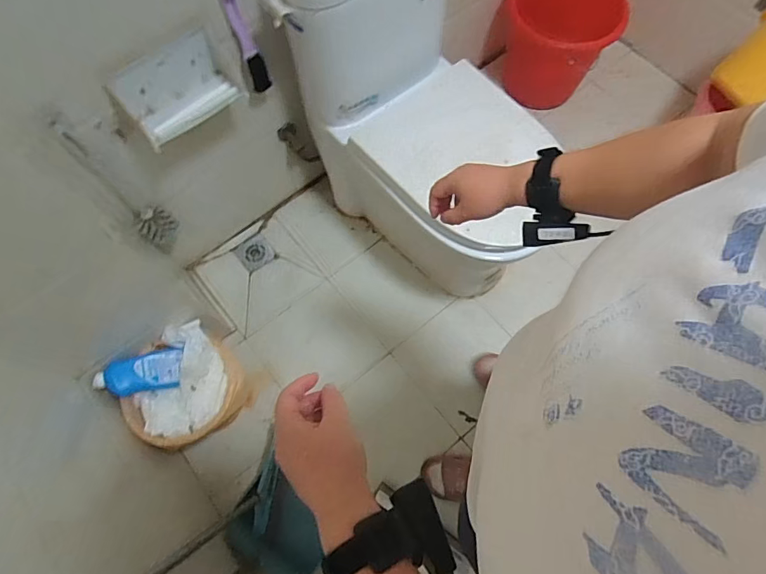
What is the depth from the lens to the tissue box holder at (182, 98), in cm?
85.0
